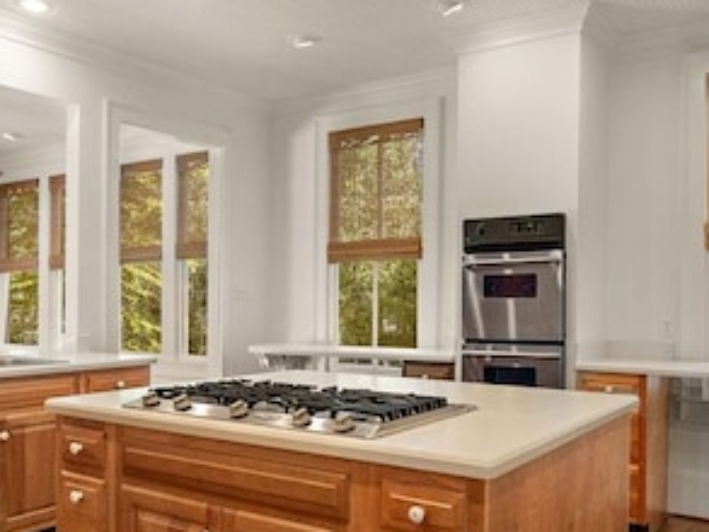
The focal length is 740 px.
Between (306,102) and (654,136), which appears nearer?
(654,136)

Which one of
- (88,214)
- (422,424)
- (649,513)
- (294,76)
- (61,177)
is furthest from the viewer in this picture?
(61,177)

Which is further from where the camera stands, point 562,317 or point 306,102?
point 306,102

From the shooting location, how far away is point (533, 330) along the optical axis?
4226mm

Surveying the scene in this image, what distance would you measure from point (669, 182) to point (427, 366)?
1.83 meters

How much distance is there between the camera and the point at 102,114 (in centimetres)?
483

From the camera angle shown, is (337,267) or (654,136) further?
(337,267)

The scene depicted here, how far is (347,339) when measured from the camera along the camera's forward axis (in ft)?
19.0

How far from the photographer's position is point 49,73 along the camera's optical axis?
4562mm

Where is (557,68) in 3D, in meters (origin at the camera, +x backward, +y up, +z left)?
(-4.31, 1.11, -1.16)

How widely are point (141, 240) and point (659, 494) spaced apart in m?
4.93

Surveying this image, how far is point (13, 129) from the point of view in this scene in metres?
6.84

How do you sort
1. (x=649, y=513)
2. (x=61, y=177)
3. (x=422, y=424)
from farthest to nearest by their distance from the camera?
1. (x=61, y=177)
2. (x=649, y=513)
3. (x=422, y=424)

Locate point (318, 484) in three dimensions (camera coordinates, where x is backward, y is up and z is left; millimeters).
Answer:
(-1734, -525, 85)

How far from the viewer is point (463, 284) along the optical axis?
14.9ft

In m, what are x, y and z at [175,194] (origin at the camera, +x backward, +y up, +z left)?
(-6.68, 0.61, 1.56)

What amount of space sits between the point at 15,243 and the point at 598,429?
7240 millimetres

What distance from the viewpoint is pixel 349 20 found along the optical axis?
4431 millimetres

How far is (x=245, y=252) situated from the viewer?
5888 mm

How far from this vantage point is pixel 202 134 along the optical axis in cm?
558

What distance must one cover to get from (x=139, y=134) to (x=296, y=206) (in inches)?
69.1

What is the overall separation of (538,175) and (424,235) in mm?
1163

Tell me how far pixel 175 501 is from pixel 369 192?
3.91m
